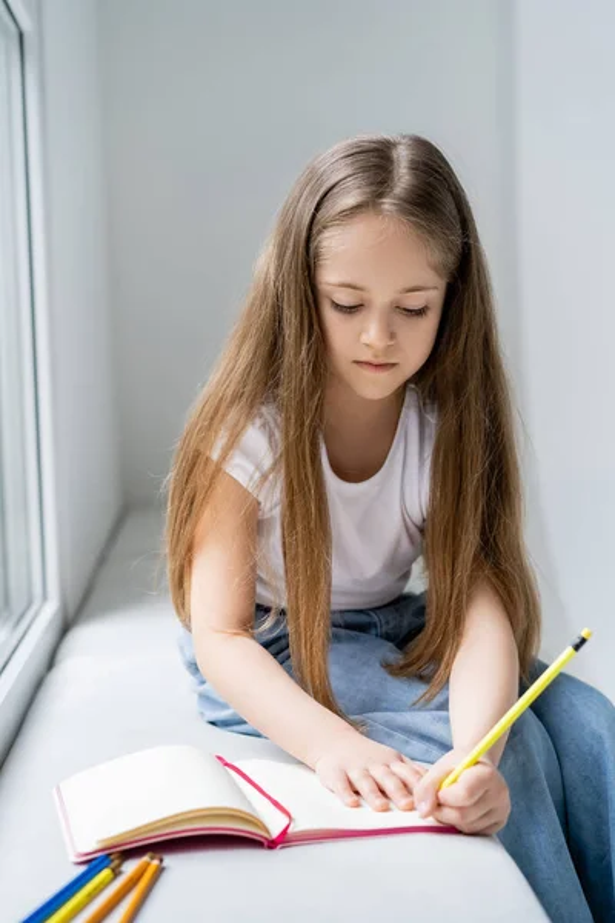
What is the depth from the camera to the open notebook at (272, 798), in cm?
90.3
